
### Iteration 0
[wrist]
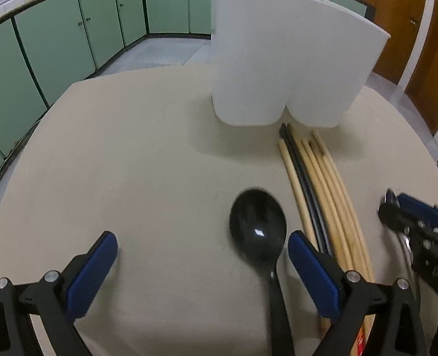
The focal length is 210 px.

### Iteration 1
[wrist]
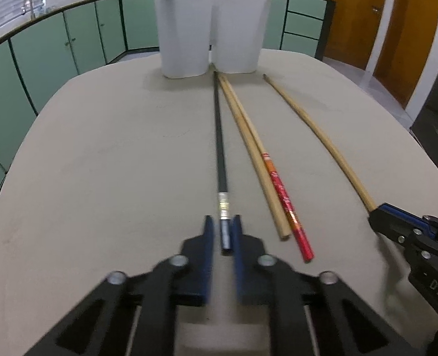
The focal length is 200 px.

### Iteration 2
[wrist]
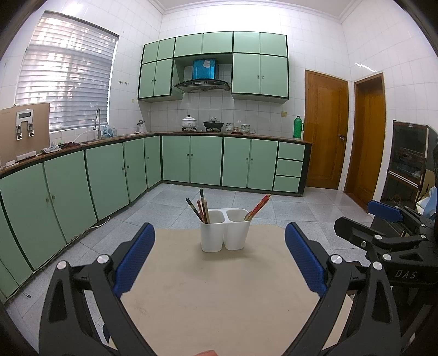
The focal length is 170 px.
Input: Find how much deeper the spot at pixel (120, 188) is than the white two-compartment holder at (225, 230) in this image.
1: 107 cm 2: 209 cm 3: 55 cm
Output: 1
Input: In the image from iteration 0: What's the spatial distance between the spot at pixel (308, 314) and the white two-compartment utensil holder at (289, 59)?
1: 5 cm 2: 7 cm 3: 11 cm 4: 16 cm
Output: 4
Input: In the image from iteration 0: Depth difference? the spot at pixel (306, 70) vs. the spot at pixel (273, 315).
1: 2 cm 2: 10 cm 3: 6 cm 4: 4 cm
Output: 4
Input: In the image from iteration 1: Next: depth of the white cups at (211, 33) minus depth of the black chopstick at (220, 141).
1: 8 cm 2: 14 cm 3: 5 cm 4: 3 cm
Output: 3
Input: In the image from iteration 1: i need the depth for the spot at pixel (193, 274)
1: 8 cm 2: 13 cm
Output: 1
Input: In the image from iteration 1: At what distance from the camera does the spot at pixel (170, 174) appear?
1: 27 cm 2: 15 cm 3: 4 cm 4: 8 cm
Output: 2
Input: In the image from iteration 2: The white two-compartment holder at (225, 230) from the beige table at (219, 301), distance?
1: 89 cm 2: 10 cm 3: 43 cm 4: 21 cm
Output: 4
